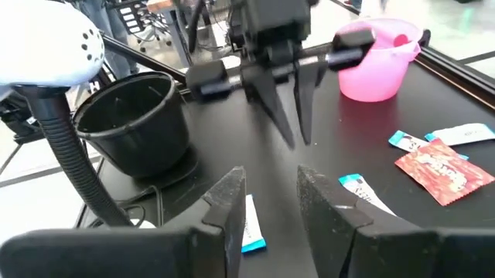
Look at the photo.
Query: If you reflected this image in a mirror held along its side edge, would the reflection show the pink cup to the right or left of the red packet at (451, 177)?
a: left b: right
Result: b
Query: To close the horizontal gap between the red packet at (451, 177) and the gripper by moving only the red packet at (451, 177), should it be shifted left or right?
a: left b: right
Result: a
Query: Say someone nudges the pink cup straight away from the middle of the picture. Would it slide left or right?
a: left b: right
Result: b
